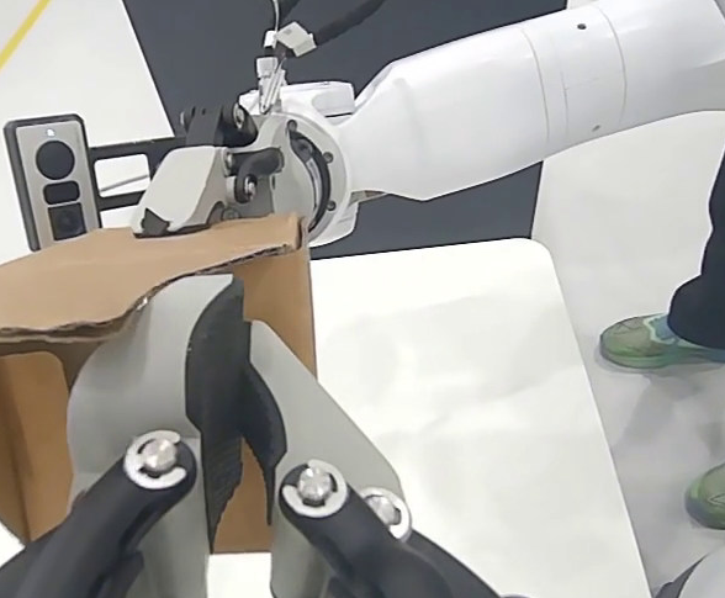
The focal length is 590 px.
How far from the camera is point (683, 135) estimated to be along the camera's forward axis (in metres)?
1.807

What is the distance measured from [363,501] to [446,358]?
1.631ft

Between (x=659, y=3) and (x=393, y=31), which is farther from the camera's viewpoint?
(x=393, y=31)

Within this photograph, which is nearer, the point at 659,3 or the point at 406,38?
the point at 659,3

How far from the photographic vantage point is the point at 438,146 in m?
0.392

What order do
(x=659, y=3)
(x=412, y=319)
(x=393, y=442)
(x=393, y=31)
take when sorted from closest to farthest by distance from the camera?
1. (x=659, y=3)
2. (x=393, y=442)
3. (x=412, y=319)
4. (x=393, y=31)

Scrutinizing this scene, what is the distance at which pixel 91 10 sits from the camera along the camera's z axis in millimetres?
2983

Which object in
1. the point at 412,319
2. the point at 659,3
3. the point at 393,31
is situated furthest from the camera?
the point at 393,31

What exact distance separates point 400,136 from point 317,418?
29.9cm

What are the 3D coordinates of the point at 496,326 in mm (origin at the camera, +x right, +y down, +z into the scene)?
(126, 27, 605)

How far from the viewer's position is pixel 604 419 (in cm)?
128.9

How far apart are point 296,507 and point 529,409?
48.2 cm

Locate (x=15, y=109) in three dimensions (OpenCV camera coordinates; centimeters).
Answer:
(-153.4, -86.8, 241.4)

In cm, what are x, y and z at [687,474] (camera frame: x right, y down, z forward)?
(60.0, 32.8, 120.2)

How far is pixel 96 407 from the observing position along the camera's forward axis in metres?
0.102

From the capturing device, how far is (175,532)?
90mm

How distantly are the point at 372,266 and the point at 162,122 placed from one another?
1835mm

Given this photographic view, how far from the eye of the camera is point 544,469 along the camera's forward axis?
50.8 centimetres

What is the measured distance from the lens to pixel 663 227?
160.5cm

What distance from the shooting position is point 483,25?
106.8 centimetres

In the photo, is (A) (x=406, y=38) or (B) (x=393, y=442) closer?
(B) (x=393, y=442)

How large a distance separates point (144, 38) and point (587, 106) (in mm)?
889

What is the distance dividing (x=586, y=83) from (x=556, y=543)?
0.324 metres
